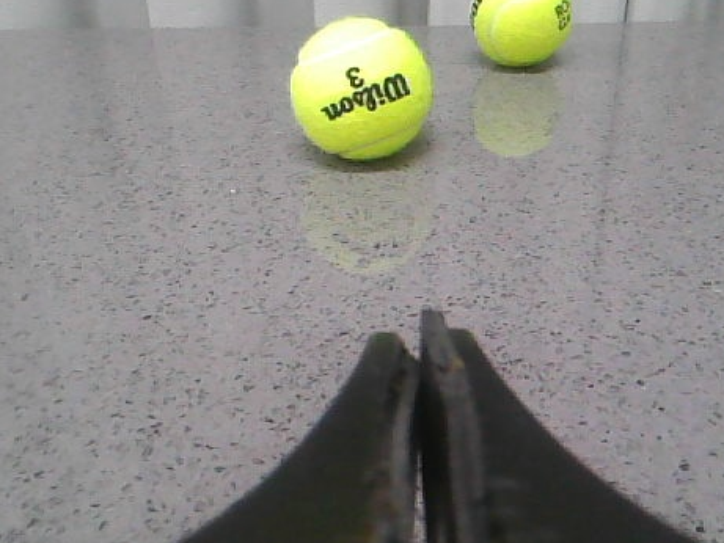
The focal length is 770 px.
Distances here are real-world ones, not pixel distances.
How far is it from the spot at pixel <418, 275> over to the spot at pixel <332, 388>? Answer: About 6.9 cm.
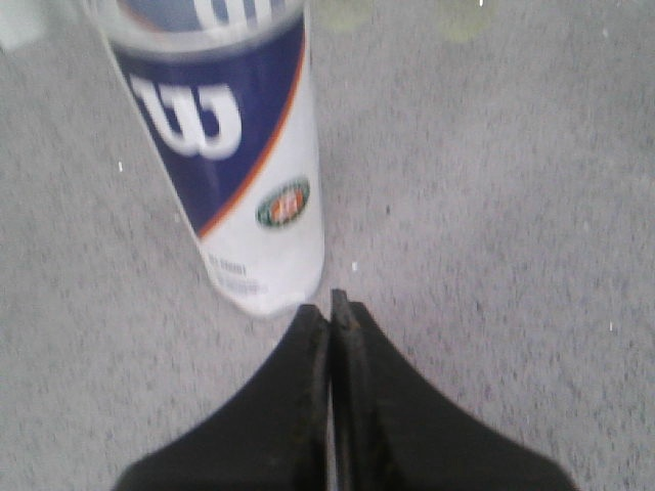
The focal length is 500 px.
How far is it from the spot at pixel <86, 324> over to the spot at pixel <386, 436>? Answer: About 30.7 cm.
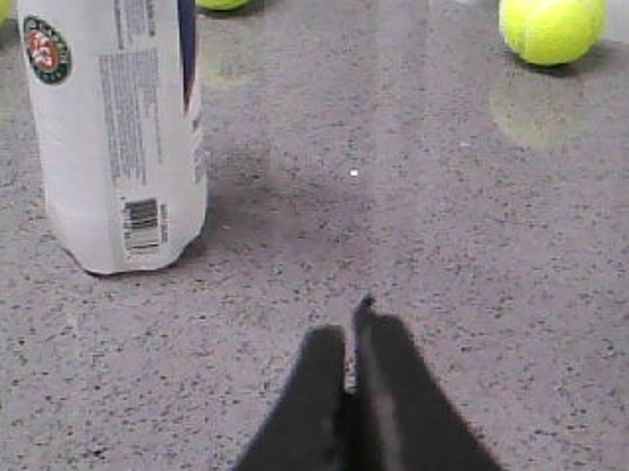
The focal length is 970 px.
How far is it from the spot at pixel <557, 365> over to the spot at pixel <351, 328>? Answer: About 8.8 cm.
